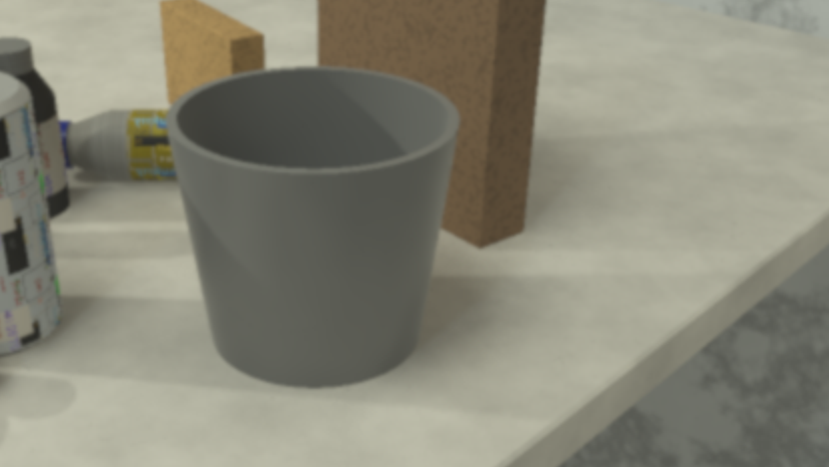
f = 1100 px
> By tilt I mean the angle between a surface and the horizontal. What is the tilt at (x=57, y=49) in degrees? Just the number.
0
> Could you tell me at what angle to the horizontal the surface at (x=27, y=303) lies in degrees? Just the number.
90
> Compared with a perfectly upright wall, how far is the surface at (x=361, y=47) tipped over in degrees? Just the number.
0
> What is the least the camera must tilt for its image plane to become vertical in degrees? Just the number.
27
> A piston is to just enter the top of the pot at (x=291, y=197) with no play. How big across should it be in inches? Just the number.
4.8
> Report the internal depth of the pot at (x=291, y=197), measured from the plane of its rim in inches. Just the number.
4.3
